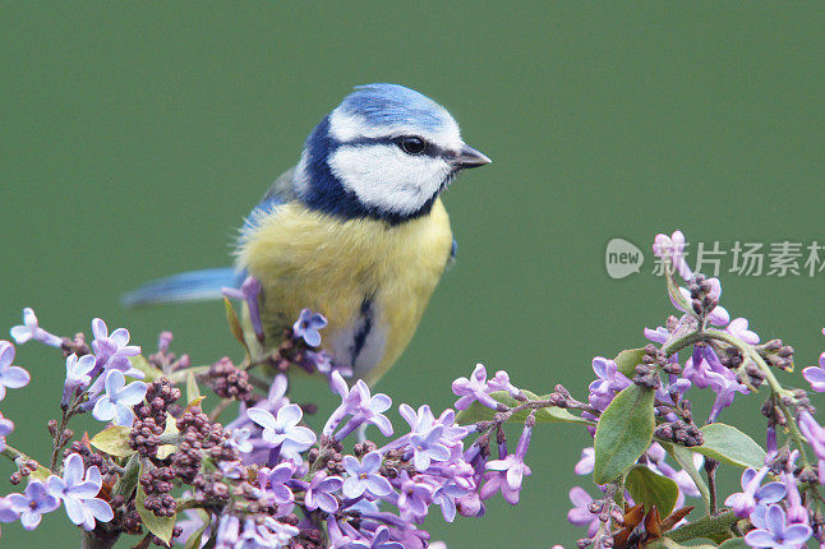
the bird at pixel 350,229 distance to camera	33.7 cm
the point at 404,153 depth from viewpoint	33.8 cm
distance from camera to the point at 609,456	21.8 cm
